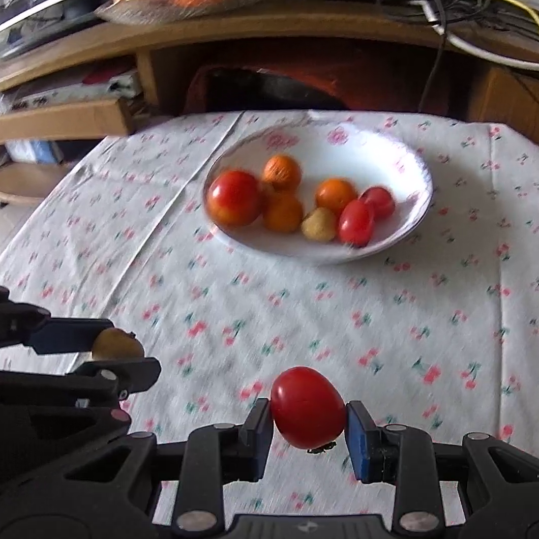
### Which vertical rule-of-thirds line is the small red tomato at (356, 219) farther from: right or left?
left

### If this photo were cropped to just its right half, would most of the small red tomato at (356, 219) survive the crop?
yes

